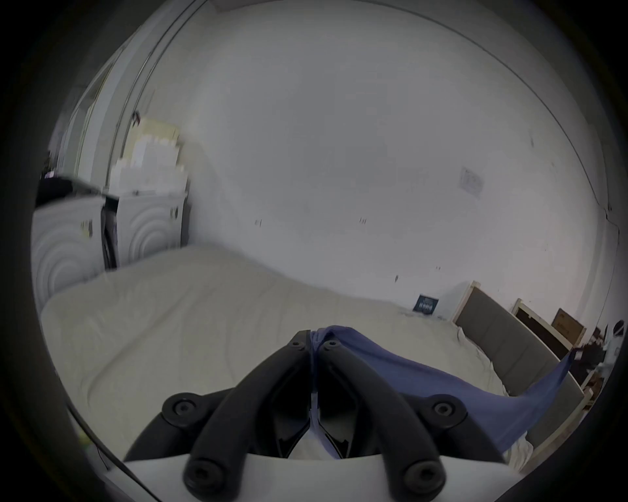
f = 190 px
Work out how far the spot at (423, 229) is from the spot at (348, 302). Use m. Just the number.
0.653
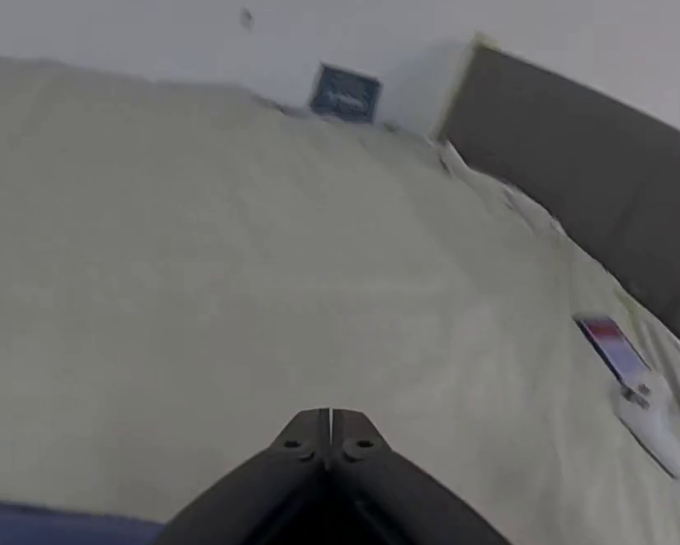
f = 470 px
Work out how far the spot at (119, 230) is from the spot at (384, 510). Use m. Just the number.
0.428
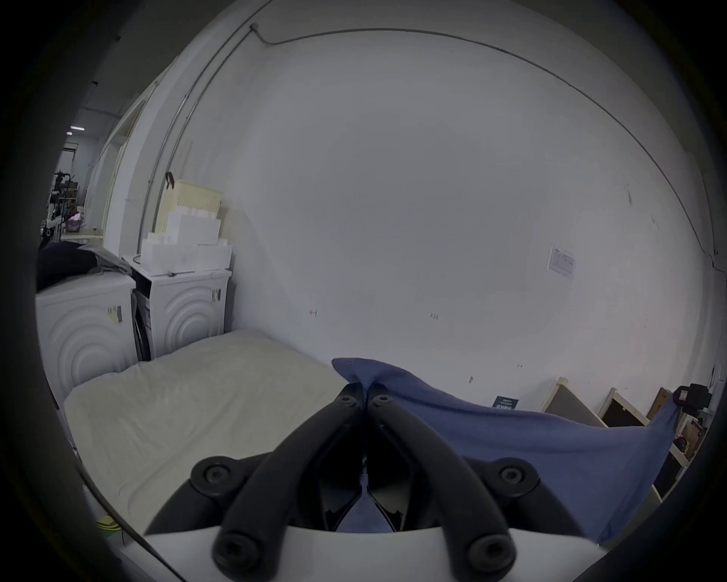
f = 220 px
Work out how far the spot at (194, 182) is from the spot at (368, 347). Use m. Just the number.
2.010
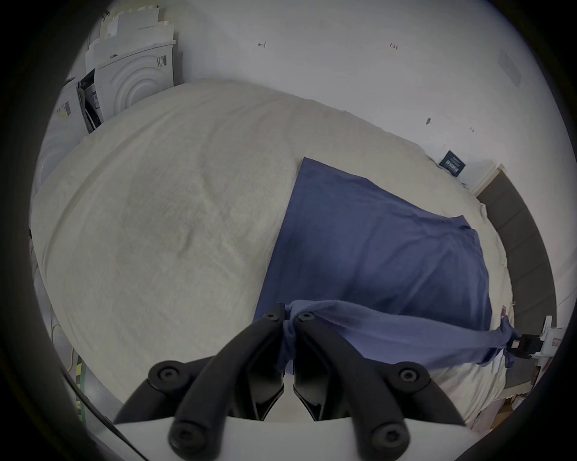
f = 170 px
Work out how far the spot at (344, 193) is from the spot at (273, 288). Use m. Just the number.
0.211
